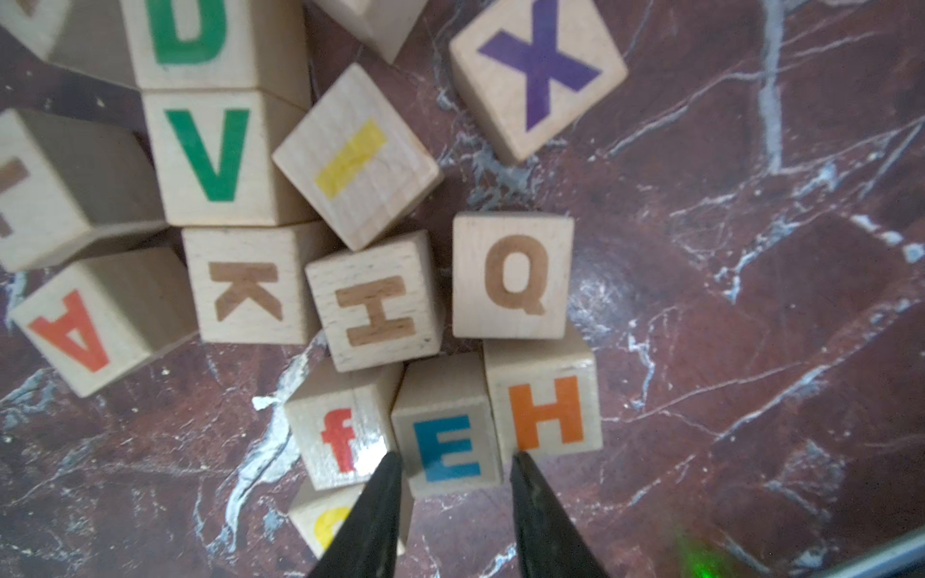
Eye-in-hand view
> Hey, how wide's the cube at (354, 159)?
2.9 cm
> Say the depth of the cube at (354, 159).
7.8 cm
